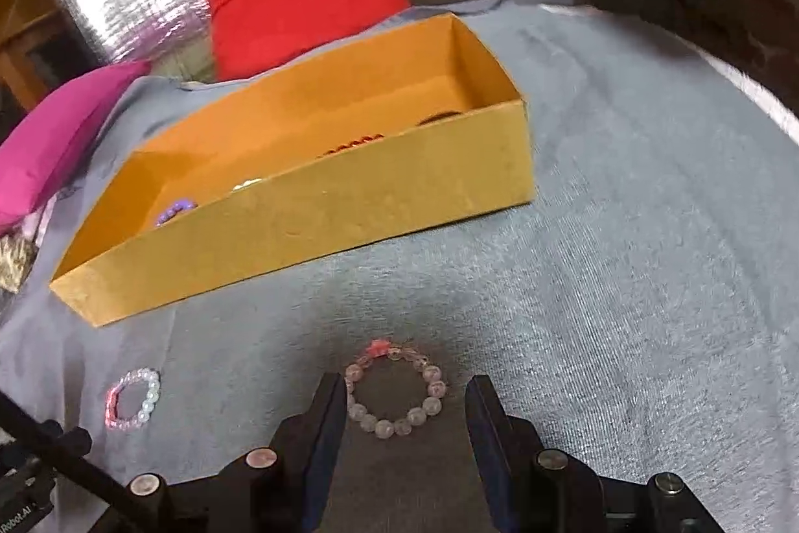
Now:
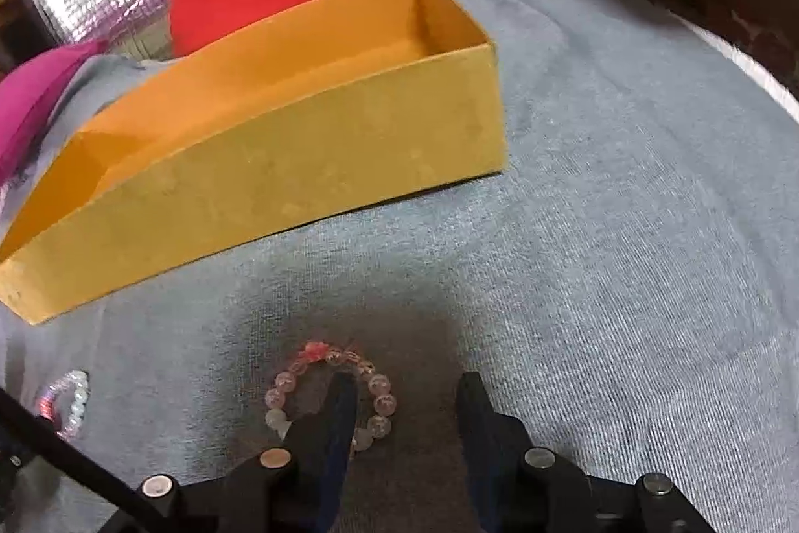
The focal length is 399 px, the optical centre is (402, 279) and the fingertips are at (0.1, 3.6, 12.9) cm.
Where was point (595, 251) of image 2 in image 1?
[607, 268]
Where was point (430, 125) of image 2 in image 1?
[472, 165]
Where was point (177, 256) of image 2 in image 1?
[250, 269]
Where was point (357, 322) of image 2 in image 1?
[413, 325]
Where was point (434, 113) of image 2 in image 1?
[476, 155]
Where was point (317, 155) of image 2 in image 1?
[377, 189]
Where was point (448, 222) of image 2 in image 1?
[486, 244]
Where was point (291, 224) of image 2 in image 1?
[354, 244]
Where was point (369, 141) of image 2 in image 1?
[422, 177]
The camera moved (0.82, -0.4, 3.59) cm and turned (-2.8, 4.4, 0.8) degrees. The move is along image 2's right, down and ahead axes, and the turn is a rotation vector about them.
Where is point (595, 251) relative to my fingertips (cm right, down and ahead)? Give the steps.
In image 1: (607, 268)
Lens distortion: too large to triangulate
Depth: about 14.2 cm
Right of the camera: about 7.5 cm
Down from the camera: about -1.1 cm
From the fingertips = (right, down, depth) - fingertips = (7.5, -1.1, 14.2) - (0.1, 3.6, 12.9) = (7.4, -4.7, 1.3) cm
Would closing now pinch that exact spot? no
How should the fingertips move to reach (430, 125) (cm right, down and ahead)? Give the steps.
In image 1: (472, 165)
Lens distortion: too large to triangulate
Depth: about 14.7 cm
Right of the camera: about 1.1 cm
Down from the camera: about -6.0 cm
From the fingertips = (right, down, depth) - fingertips = (1.1, -6.0, 14.7) - (0.1, 3.6, 12.9) = (1.0, -9.6, 1.8) cm
Would closing now pinch that exact spot? no
